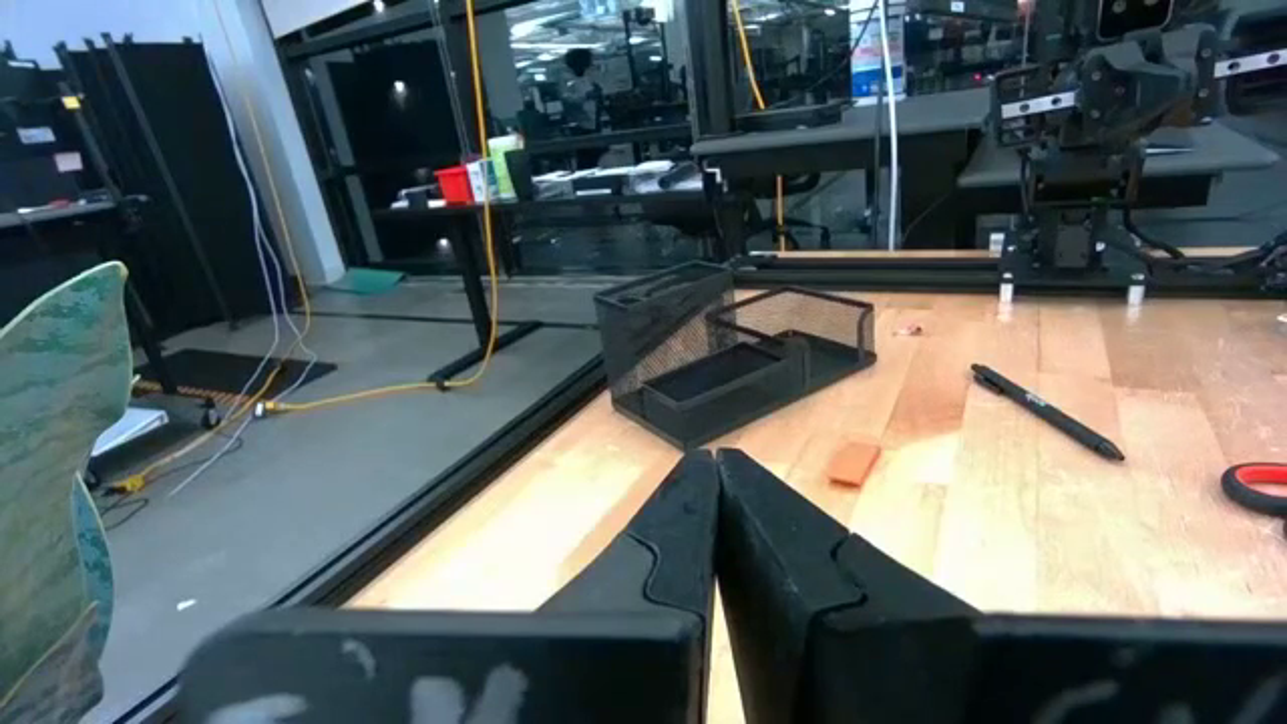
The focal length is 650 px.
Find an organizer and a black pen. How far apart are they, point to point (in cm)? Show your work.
Organizer: at (712, 358), depth ≈ 53.8 cm
Black pen: at (986, 375), depth ≈ 49.1 cm
Gap in the image plane ≈ 20.4 cm
Depth gap = 53.8 - 49.1 = 4.7 cm
Distance = sqrt(gap in the image plane^2 + depth gap^2) = sqrt(20.4^2 + 4.7^2) = 20.9 cm
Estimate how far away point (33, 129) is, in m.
2.280
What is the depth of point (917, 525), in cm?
35.8
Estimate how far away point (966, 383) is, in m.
0.501
